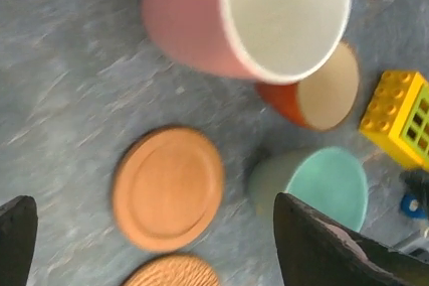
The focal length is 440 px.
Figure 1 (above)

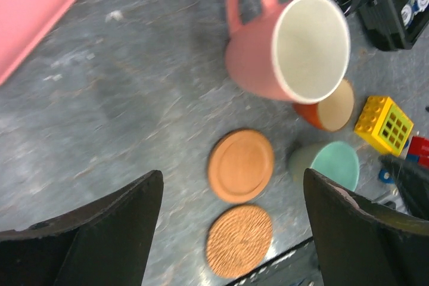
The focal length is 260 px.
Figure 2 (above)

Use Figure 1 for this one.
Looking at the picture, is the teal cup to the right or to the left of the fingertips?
right
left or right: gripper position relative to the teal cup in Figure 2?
left
